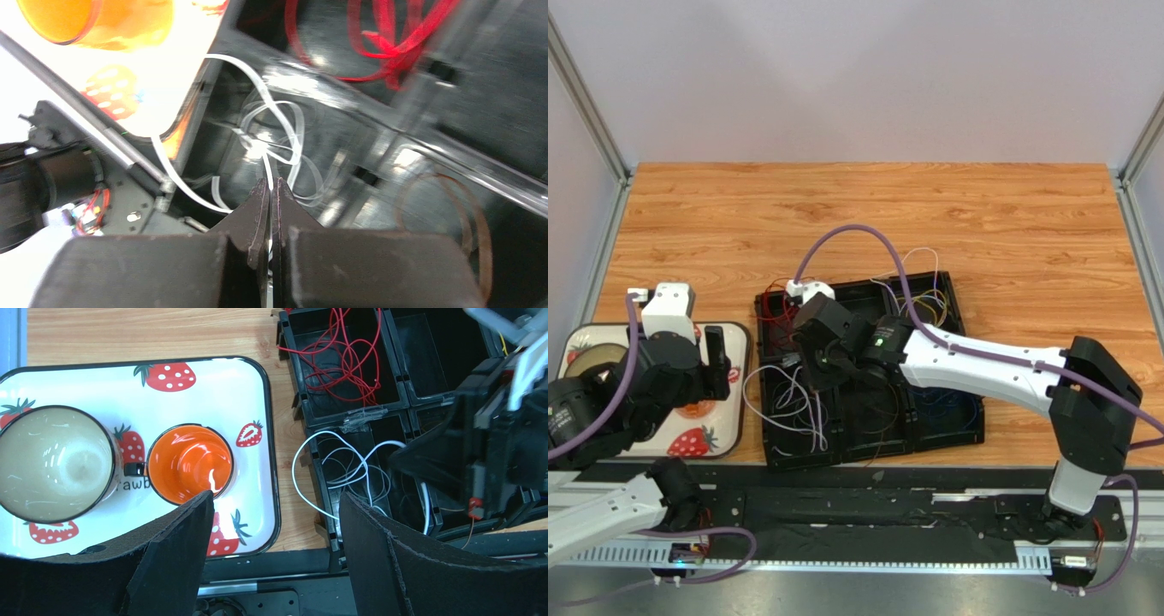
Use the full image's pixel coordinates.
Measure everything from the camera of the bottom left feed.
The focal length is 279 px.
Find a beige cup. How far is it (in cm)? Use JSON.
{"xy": [54, 462], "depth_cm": 33.8}
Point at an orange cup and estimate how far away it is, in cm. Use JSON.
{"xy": [191, 462], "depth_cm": 36.1}
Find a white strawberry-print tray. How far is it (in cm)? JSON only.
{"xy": [257, 391], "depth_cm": 38.2}
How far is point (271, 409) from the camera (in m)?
0.383
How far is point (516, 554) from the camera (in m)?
0.402
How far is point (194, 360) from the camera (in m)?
0.377
